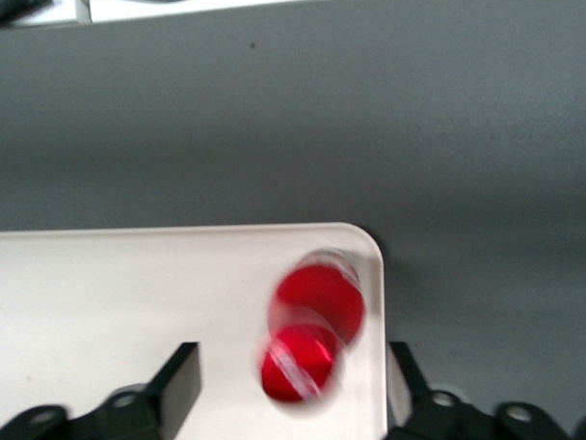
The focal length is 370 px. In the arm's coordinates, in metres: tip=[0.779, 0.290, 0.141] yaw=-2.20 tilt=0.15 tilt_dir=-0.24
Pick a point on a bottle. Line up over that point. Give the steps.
Bottle: at (313, 339)
Going straight down, the gripper lands at: (289, 354)
Offset right in the image ≈ 0.011 m
Offset up in the image ≈ 0.013 m
Image right, in the arm's axes = (cos(yaw), sin(yaw)) = (cos(-2.20), sin(-2.20)) = (-0.589, -0.808)
Image up, in the arm's axes = (-sin(yaw), cos(yaw)) = (0.808, -0.589)
Move = offset right · image right + offset up · image up = 0.011 · (-0.589, -0.808) + 0.013 · (0.808, -0.589) = (0.004, -0.017) m
Target = tip + move = (0.779, 0.290) + (0.004, -0.017) = (0.783, 0.273) m
Distance to move = √(0.004² + (-0.017)²) = 0.017 m
Lined up already (within 0.02 m)? 0.017 < 0.02, so yes
